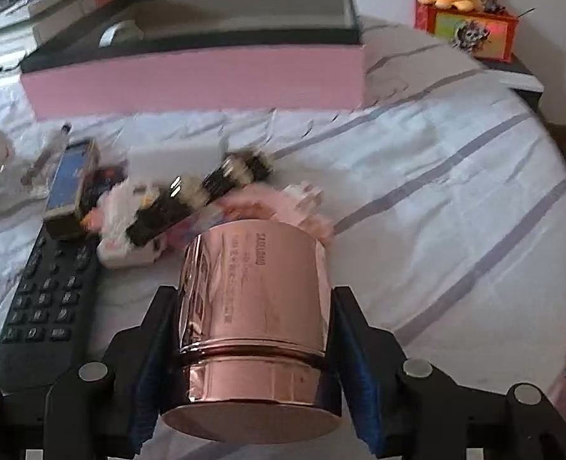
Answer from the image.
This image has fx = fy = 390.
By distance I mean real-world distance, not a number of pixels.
The spot at (x=560, y=351) and the spot at (x=495, y=181) sit about 10.2 cm from each other.
The distance from the spot at (x=369, y=257) to the spot at (x=432, y=251) is 2.9 cm.
The 3D distance between the spot at (x=528, y=261) and the spot at (x=409, y=388) comes to 12.2 cm.
In camera coordinates, the spot at (x=528, y=261) has a depth of 15.6 cm.
The distance between the lens and the spot at (x=192, y=303) is 9.7 cm.
Of the spot at (x=560, y=351) and the spot at (x=495, y=181), the shallower in depth is the spot at (x=560, y=351).
